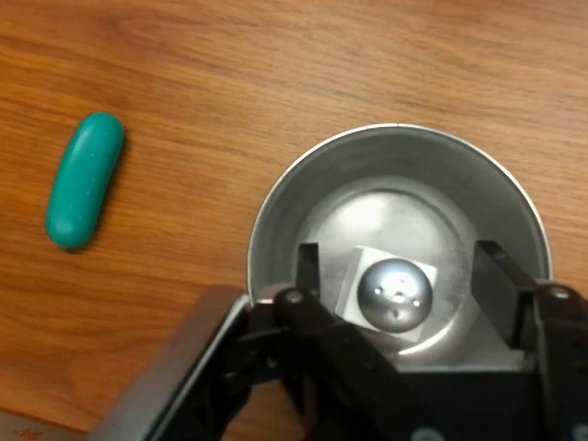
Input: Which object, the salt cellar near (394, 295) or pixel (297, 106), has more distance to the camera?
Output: pixel (297, 106)
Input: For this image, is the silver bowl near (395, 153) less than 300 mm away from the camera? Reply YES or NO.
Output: YES
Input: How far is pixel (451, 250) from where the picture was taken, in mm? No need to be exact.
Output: roughly 223 mm
